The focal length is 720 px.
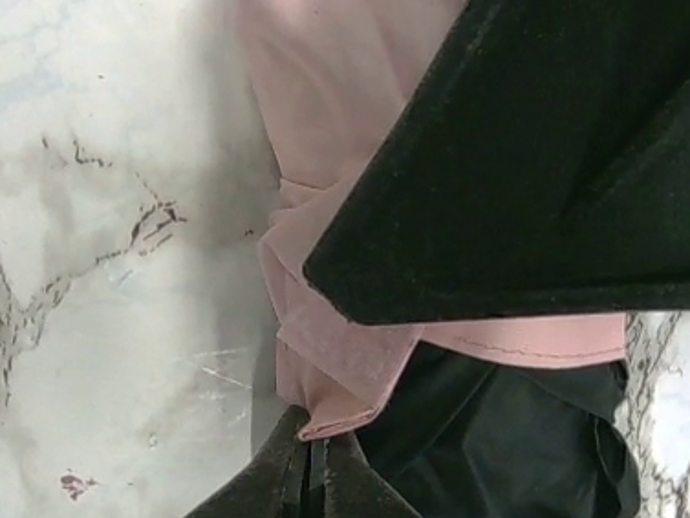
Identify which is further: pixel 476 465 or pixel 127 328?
pixel 127 328

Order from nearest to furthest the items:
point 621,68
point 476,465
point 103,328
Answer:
1. point 621,68
2. point 476,465
3. point 103,328

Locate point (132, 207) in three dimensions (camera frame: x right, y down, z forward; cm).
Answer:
(-4.7, -1.1, 16.1)

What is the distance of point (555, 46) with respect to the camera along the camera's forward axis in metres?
0.078

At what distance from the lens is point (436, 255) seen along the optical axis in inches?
3.59

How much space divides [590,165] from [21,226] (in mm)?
122

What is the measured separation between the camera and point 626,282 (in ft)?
0.267

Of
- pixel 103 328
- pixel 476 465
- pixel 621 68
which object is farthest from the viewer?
pixel 103 328

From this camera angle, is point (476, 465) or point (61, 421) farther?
point (61, 421)

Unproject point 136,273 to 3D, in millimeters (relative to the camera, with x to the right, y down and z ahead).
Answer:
(-48, 4, 165)

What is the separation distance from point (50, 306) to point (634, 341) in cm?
16.2

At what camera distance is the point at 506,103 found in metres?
0.082

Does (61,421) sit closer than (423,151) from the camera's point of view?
No

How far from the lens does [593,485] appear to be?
159 millimetres

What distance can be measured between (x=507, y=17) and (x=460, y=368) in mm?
80

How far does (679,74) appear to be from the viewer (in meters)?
0.074

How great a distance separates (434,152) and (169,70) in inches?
3.47

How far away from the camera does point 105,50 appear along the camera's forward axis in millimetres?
152

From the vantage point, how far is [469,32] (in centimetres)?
8.1

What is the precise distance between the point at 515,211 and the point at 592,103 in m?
0.015

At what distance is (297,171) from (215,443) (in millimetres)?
79

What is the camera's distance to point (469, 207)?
88mm

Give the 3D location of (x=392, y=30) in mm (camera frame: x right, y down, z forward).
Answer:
(8, -37, 122)
